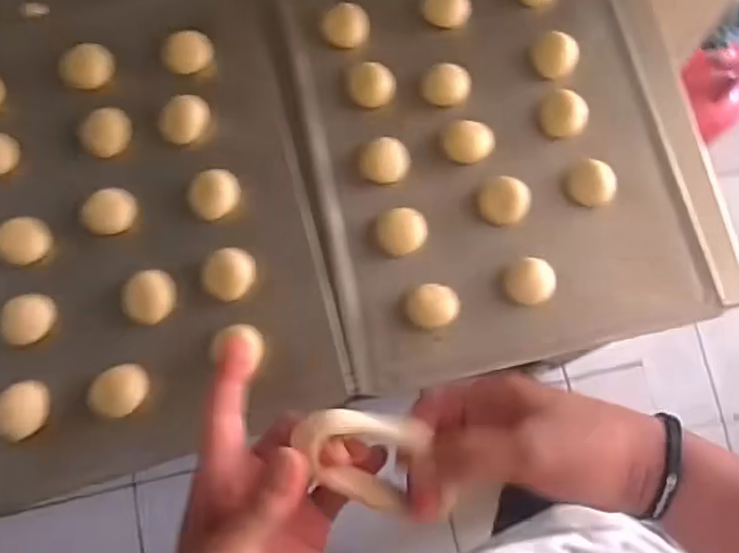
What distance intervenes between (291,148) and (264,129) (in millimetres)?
34

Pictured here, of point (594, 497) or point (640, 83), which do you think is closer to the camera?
point (594, 497)

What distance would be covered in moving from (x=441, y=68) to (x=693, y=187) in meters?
0.263

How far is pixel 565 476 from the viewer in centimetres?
34.4

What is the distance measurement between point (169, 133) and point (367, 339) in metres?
0.266

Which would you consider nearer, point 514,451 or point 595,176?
point 514,451

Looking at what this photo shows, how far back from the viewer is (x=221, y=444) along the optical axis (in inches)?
15.28

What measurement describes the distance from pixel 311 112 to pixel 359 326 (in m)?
0.215

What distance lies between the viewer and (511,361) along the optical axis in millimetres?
587

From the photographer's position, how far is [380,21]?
66.9 cm

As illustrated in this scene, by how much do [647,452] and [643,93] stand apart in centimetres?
40.8

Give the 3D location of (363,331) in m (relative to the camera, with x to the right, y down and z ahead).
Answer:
(-0.004, 0.048, 0.599)

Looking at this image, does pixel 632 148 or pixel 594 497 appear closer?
pixel 594 497

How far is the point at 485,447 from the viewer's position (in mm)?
352

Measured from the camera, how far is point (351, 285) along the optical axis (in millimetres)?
607

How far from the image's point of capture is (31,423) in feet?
1.919

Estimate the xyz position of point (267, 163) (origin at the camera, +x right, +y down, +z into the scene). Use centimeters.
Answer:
(-9.5, -10.8, 64.1)

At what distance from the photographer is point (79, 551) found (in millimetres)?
1400

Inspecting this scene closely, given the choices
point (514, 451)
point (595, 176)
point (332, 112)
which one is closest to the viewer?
point (514, 451)

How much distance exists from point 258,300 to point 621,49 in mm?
422

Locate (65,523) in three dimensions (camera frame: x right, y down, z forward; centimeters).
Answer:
(-59.5, 48.6, 140.1)

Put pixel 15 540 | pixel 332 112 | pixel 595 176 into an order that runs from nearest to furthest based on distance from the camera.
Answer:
1. pixel 595 176
2. pixel 332 112
3. pixel 15 540

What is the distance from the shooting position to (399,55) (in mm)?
663
